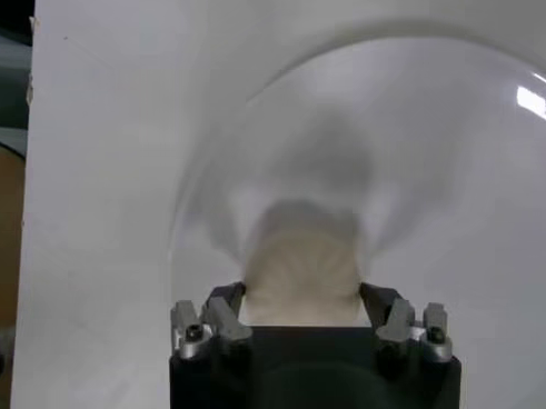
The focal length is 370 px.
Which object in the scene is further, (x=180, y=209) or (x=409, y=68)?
(x=180, y=209)

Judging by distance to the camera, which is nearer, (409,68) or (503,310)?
(409,68)

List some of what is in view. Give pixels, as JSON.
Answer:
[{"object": "bun", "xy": [301, 272]}]

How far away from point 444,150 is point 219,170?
151 millimetres

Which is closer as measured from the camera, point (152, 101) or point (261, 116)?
point (261, 116)

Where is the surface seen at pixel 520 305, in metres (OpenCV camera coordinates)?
(0.179, 0.072, 0.254)

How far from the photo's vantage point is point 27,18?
0.69 m

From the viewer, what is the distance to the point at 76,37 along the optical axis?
25.3 centimetres

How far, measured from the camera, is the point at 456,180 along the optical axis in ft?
0.81

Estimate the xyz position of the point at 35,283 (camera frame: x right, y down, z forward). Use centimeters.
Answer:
(-16.9, 5.6, 26.2)

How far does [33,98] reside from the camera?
0.837 feet

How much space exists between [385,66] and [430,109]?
0.140 feet

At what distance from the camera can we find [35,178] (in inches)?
10.15

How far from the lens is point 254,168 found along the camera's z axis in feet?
0.78

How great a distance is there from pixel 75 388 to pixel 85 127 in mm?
187

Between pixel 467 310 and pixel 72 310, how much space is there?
0.28 m

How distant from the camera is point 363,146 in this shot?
0.24 meters

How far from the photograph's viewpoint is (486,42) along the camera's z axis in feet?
0.80
